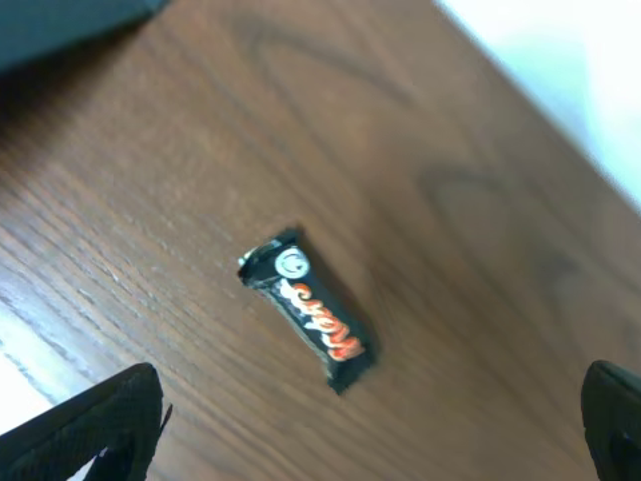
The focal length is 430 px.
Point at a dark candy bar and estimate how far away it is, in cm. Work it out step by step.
Location: (279, 273)
Edge pixels: (262, 245), (357, 376)
Size in pixels = sqrt((357 - 262)^2 + (376 - 245)^2) = 162 px
True size ≈ 8.5 cm
Distance = focal length * true size / size in pixels = 430 * 8.5 / 162 = 22.6 cm
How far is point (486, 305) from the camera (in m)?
0.261
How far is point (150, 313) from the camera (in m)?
0.213
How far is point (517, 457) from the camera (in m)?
0.256
